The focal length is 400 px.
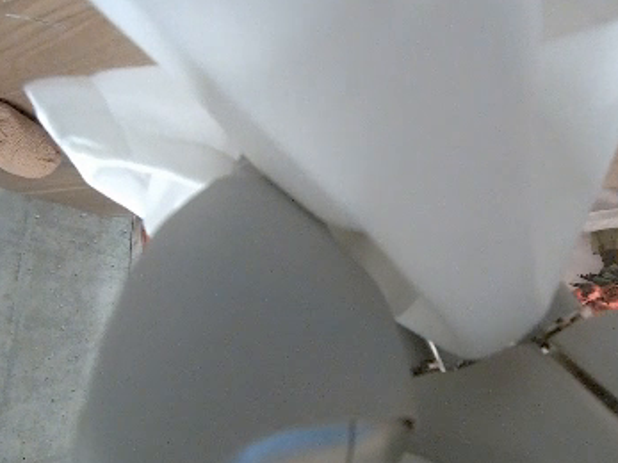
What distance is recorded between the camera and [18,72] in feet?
1.401

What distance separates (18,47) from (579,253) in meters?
0.639

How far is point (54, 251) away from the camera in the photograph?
3.064ft

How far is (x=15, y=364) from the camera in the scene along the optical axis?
0.855 meters

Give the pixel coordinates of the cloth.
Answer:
(392, 107)

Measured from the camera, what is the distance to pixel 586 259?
48.9cm

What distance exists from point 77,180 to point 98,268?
30.2 cm

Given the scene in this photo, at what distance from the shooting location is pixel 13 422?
841mm

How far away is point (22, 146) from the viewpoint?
19.79 inches

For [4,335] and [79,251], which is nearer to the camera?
[4,335]

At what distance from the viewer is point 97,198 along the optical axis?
2.826 ft

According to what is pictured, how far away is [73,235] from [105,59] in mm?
696

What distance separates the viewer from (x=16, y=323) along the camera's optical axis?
2.842ft

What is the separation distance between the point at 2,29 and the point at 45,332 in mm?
708

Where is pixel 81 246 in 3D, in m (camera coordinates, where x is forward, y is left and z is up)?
(0.979, 0.503, -0.038)

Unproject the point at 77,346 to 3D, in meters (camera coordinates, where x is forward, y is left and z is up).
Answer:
(0.946, 0.506, -0.241)
